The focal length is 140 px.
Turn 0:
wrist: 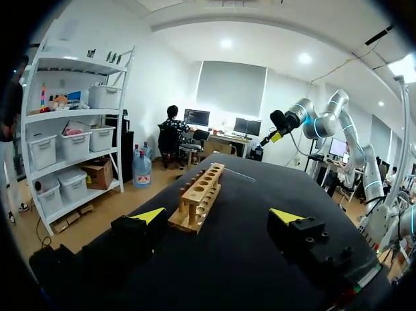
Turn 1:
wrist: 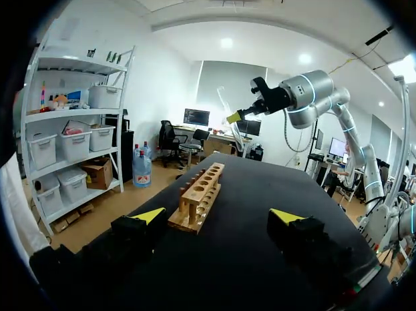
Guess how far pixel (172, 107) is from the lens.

about 2.87 m

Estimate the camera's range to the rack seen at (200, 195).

about 0.26 m

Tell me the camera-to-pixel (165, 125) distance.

about 2.48 m

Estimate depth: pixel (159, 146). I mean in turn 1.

about 2.56 m

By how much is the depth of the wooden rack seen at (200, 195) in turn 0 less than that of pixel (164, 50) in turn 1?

1.75 m

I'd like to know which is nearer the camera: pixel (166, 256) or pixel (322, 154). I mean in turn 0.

pixel (166, 256)

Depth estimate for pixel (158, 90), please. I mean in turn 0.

about 2.31 m

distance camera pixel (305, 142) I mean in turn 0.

about 2.55 m

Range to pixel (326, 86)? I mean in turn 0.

about 2.08 m

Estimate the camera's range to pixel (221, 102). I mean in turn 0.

about 2.89 m

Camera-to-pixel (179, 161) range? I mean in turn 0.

about 2.88 m

